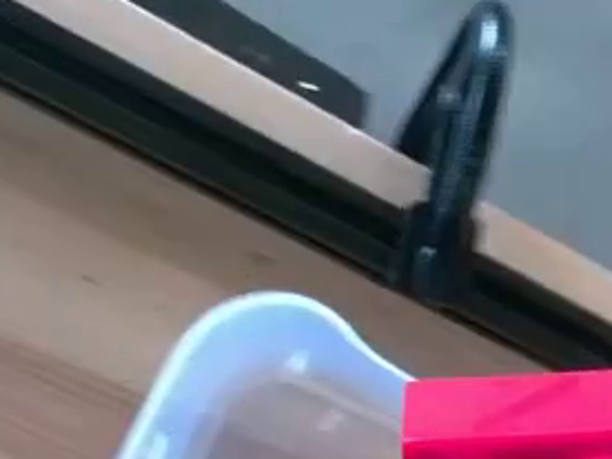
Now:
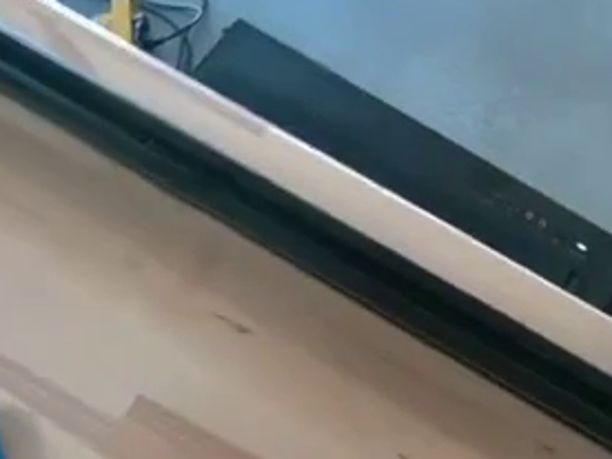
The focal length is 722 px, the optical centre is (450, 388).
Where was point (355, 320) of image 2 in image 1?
[6, 112]
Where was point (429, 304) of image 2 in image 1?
[99, 87]
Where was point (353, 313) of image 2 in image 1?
[2, 103]
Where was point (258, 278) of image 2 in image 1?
out of view
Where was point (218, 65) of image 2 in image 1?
out of view
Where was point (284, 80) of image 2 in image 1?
out of view
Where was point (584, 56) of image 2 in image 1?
out of view
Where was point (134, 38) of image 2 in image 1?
out of view
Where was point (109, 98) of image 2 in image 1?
out of view
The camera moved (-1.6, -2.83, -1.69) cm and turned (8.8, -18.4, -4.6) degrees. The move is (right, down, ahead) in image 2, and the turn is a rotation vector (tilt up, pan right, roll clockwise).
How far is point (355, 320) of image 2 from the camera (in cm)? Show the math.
In image 1: (6, 112)
Lens distortion: small
With the camera's turn undone = (6, 112) rotated by (-8.8, 18.4, 4.6) degrees = (307, 238)
Shift in y = 238 - 320 = -82 px
Pixels from centre = 238 - 388 = -150 px
Depth = (focal length * move down - pixels from centre * move ahead) / shift = (722 * (-2.83) - (-150) * (-1.69)) / (-82) = (-2043.26 - 253.5) / (-82) = -2296.76 / (-82) = 28.0 cm
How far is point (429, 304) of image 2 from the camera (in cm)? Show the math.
In image 1: (99, 87)
Lens distortion: small
With the camera's turn undone = (99, 87) rotated by (-8.8, 18.4, 4.6) degrees = (382, 216)
Shift in y = 216 - 304 = -88 px
Pixels from centre = 216 - 388 = -172 px
Depth = (focal length * move down - pixels from centre * move ahead) / shift = (722 * (-2.83) - (-172) * (-1.69)) / (-88) = (-2043.26 - 290.68) / (-88) = -2333.94 / (-88) = 26.5 cm
